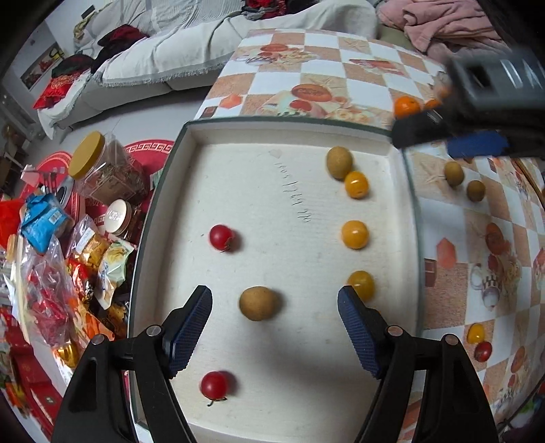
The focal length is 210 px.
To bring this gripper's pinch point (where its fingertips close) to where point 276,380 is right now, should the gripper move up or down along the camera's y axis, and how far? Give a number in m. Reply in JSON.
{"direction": "down", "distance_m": 0.079}

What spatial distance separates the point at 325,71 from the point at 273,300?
0.317 m

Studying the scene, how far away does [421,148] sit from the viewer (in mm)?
193

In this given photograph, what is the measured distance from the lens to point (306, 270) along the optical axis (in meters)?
0.158

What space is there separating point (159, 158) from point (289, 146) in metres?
0.419

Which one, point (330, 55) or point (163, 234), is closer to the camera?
point (163, 234)

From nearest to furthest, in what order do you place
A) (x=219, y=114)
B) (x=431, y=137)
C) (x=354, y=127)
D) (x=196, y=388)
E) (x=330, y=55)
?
(x=431, y=137) < (x=196, y=388) < (x=354, y=127) < (x=219, y=114) < (x=330, y=55)

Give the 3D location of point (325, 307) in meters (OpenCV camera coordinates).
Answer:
(0.038, 0.056, 0.149)

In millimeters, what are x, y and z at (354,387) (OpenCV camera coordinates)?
(64, 125, 126)

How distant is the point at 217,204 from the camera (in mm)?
181

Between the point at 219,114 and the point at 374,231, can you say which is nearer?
the point at 374,231

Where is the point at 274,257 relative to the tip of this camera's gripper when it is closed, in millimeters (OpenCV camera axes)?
(0, -15, 32)

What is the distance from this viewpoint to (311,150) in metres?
0.193

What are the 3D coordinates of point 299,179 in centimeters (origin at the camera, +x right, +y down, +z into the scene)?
(2.2, -4.8, 18.3)

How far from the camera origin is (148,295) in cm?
14.6

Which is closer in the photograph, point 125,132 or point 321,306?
point 321,306

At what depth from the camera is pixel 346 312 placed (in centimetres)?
10.2

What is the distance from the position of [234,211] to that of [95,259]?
35.5 cm

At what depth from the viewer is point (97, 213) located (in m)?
0.437

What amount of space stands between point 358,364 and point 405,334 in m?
0.091

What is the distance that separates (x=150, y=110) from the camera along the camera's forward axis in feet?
3.515

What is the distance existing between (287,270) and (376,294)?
75 millimetres

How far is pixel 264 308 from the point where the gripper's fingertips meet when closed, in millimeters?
17

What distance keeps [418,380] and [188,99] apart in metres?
1.489

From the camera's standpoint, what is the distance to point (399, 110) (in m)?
0.191

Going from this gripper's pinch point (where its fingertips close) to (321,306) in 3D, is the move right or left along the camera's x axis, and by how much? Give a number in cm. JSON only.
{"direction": "right", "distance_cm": 3.5}

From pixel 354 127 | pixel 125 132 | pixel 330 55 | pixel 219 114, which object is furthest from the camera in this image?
pixel 125 132
